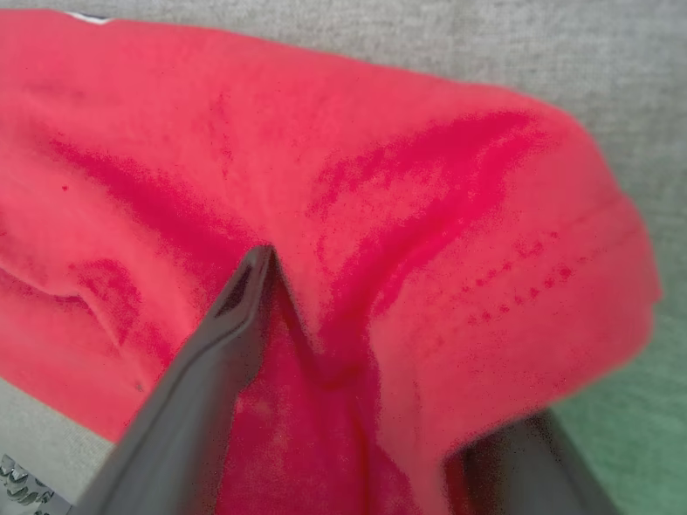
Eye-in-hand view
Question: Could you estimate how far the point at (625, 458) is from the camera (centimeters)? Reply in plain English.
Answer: From the lens, the point at (625, 458) is about 8.4 cm away.

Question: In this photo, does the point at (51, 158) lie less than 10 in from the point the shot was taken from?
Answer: Yep.

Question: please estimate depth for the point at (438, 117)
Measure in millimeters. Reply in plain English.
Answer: The distance between the lens and the point at (438, 117) is 84 mm.

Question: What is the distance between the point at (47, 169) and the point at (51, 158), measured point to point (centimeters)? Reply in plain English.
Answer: From the point at (47, 169) to the point at (51, 158) it is 0.4 cm.

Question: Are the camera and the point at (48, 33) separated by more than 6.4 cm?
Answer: Yep.

